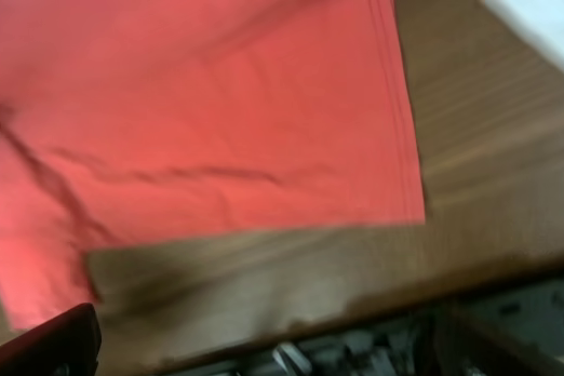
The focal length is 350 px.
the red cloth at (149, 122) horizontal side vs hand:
Left
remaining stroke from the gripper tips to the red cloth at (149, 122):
30 cm
